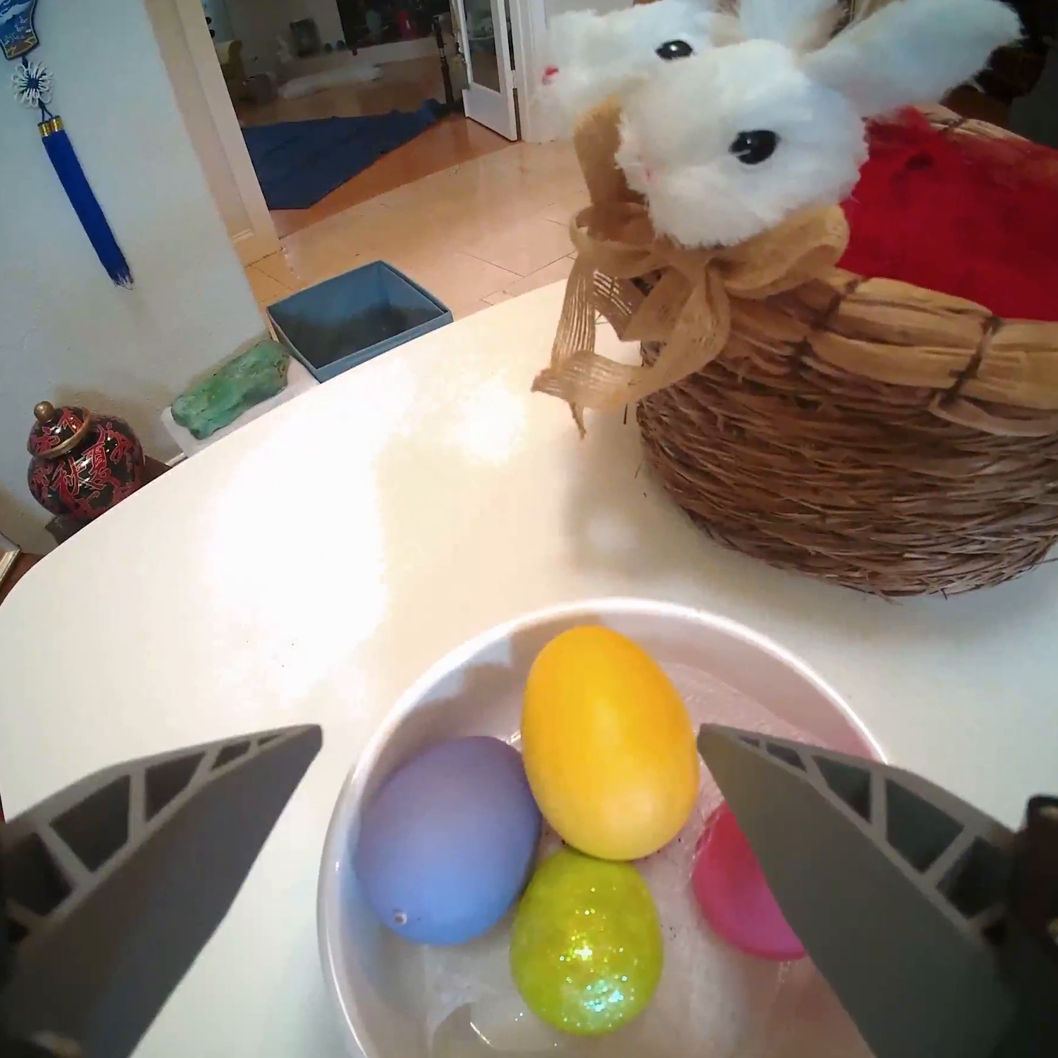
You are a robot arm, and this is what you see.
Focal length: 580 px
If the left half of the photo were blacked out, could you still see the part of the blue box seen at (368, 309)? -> No
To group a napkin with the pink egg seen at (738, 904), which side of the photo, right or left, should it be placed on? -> Right
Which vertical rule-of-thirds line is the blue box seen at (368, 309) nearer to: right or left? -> Left
